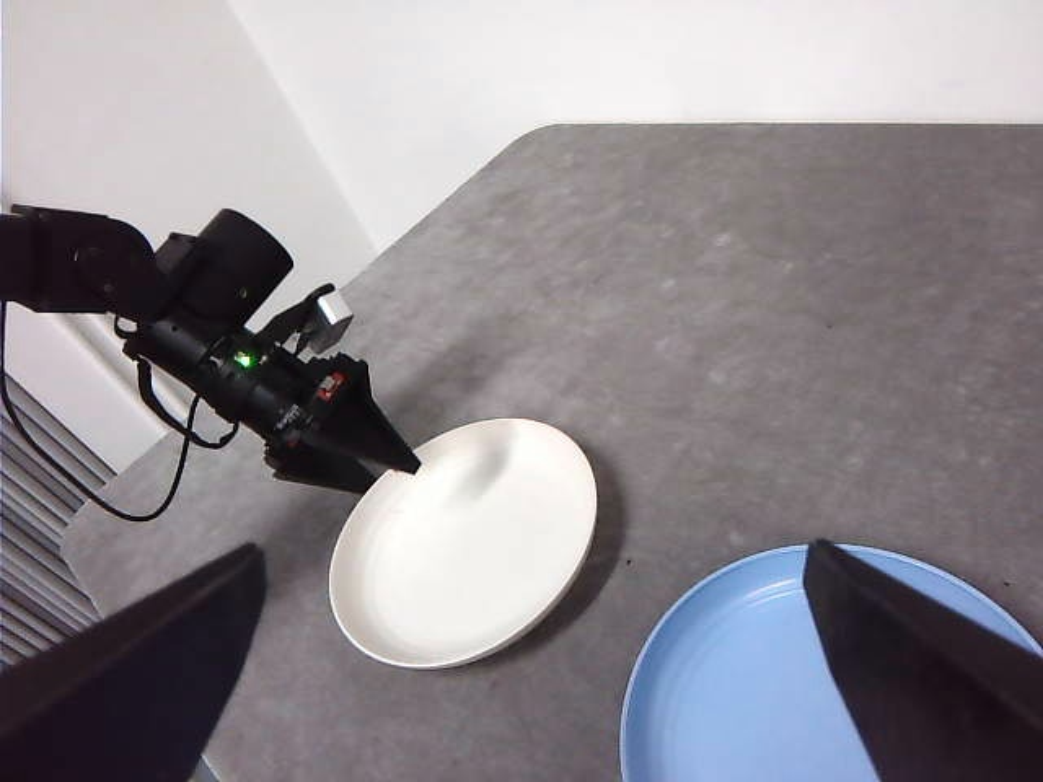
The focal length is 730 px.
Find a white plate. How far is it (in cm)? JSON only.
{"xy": [458, 553], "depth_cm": 52.1}
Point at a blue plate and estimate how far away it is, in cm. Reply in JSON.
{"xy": [734, 699], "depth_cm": 37.9}
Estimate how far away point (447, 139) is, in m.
1.168
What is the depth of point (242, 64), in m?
1.262
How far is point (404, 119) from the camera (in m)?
1.197
